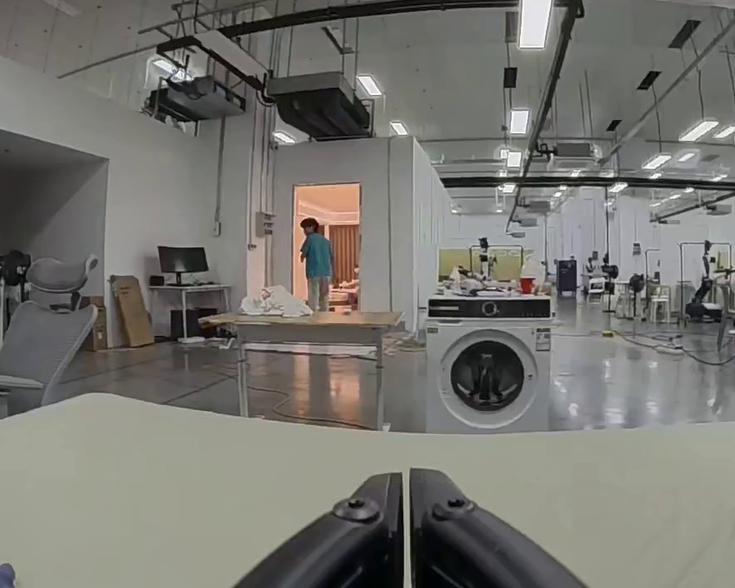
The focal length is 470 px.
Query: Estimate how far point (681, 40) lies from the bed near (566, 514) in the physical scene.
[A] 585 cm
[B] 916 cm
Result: B
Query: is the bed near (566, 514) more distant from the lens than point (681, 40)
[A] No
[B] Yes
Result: A
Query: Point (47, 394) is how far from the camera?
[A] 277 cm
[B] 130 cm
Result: B
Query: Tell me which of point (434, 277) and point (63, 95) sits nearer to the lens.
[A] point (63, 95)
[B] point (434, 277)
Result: A
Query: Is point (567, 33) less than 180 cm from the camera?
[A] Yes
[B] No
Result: B
